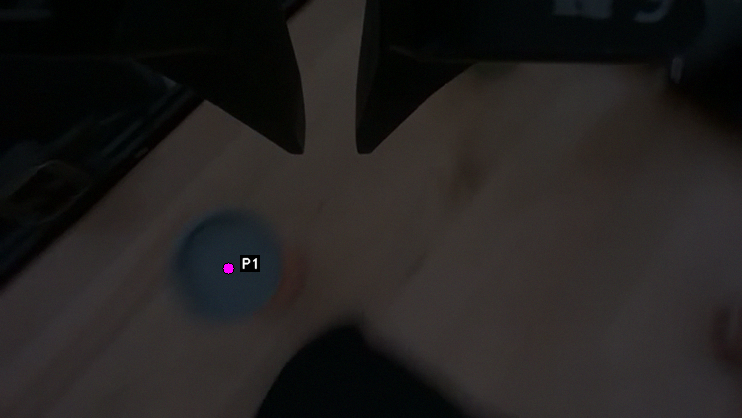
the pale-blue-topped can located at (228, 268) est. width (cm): 6
